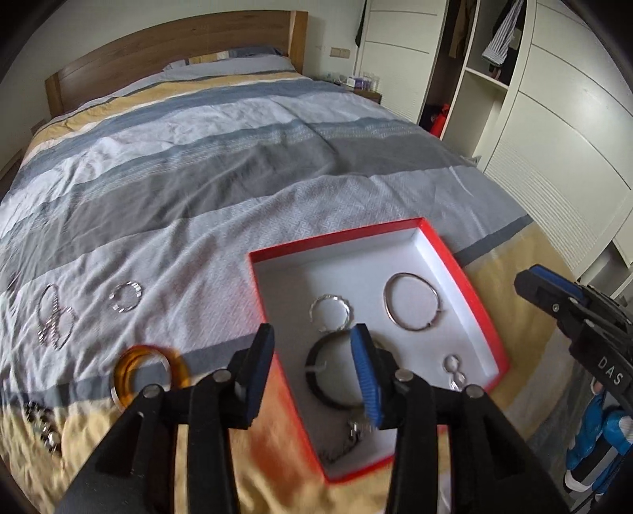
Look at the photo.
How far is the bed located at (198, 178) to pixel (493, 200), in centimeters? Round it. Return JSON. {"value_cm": 56}
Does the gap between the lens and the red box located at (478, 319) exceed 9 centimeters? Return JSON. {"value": true}
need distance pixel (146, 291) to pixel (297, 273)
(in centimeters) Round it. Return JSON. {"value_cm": 17}
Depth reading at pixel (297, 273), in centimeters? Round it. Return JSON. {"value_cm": 24}
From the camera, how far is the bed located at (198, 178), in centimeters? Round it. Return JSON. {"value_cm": 33}
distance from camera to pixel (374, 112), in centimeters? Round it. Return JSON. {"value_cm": 61}
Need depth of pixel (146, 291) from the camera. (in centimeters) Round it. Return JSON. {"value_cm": 22}
